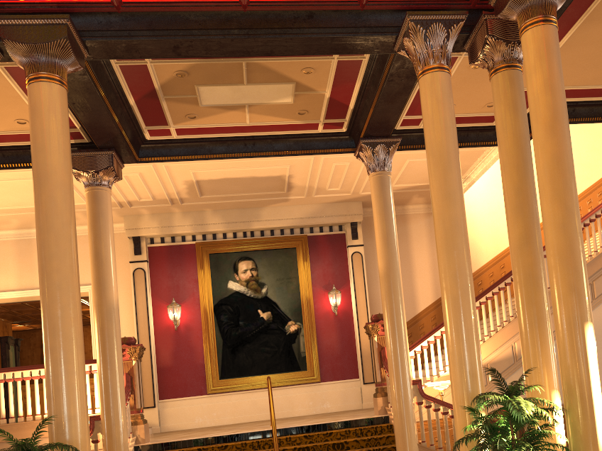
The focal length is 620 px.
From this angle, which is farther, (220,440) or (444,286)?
(220,440)

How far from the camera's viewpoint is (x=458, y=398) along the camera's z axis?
6.03 meters

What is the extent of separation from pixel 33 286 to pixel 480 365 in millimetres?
11264

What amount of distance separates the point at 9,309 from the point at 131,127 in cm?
809

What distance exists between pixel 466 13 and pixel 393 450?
605cm

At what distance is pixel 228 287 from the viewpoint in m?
14.3

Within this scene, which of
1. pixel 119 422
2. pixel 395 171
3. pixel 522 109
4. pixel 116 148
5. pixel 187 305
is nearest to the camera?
pixel 522 109

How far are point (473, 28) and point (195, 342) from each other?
364 inches

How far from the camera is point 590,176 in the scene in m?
15.8

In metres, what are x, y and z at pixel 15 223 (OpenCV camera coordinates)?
(-6.05, 0.04, 14.10)

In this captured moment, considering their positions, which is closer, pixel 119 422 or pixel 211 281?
pixel 119 422

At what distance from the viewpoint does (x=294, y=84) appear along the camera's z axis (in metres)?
8.81

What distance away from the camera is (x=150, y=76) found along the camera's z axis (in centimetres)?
841

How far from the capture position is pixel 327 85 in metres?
8.90

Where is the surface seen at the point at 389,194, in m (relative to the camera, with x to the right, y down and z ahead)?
(1.39, -0.48, 9.88)

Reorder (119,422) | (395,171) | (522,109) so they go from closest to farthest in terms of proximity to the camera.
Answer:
(522,109)
(119,422)
(395,171)

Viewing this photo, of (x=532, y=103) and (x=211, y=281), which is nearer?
(x=532, y=103)

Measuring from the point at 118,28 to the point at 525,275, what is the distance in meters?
4.95

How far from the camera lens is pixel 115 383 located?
888 cm

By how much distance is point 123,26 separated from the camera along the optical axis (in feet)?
23.0

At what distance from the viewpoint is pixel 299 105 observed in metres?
9.43

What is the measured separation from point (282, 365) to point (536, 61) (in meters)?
9.45

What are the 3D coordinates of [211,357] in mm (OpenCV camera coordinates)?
(-1962, 2933, 13782)
